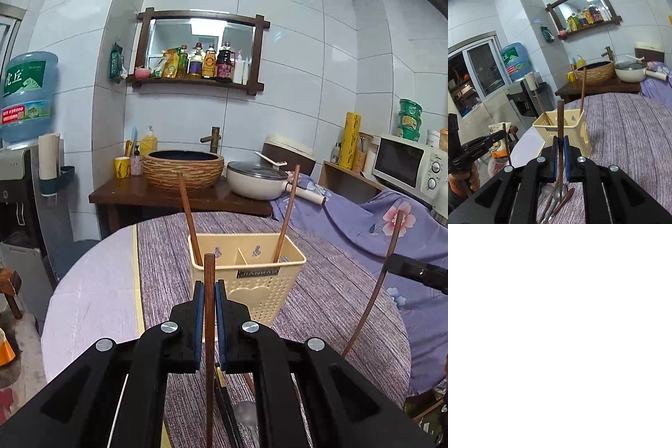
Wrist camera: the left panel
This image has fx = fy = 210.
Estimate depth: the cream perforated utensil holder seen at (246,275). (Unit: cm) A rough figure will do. 23
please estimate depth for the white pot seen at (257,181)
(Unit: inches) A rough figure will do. 33
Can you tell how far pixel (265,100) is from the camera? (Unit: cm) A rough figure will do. 108
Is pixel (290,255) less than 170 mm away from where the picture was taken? No
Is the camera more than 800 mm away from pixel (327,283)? No
